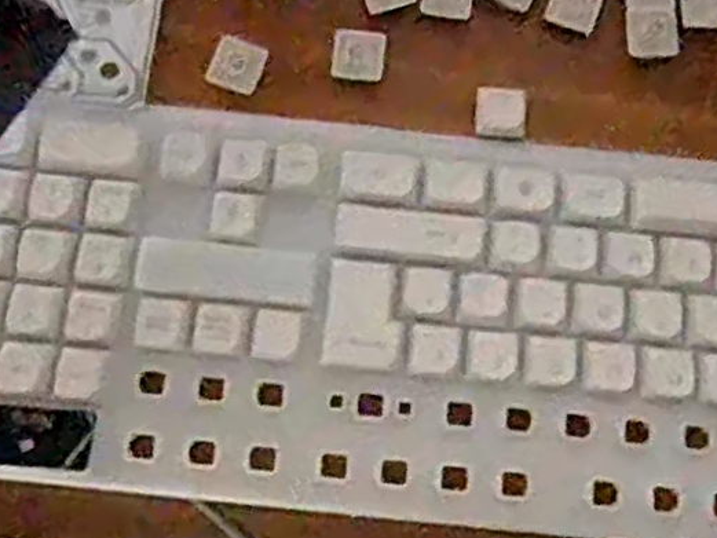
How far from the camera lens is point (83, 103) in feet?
1.039

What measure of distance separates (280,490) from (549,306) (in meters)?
0.105

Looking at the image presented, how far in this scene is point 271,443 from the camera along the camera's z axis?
0.964ft

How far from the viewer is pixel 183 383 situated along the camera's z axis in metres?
0.298

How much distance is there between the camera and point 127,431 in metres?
0.294

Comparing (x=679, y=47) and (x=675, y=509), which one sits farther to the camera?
(x=679, y=47)

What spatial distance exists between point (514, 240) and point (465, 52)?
0.072 meters

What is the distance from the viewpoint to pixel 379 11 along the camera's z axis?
12.90 inches

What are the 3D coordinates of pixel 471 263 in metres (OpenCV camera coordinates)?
(0.037, -0.002, 0.304)

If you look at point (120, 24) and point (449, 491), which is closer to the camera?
point (449, 491)

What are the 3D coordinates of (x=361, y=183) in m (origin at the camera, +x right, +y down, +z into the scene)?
(0.001, -0.029, 0.310)

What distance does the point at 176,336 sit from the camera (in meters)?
0.300

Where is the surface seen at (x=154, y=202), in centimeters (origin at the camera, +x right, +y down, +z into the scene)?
(-6.8, -2.2, 30.9)

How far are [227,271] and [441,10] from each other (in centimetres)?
12.1

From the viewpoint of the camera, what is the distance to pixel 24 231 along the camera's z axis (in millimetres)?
306

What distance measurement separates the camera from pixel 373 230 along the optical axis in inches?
12.06

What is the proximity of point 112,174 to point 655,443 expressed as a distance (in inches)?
7.80

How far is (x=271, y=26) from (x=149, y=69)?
0.045m

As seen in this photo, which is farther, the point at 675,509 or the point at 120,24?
the point at 120,24

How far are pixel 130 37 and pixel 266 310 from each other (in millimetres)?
109

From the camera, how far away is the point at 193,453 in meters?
0.294
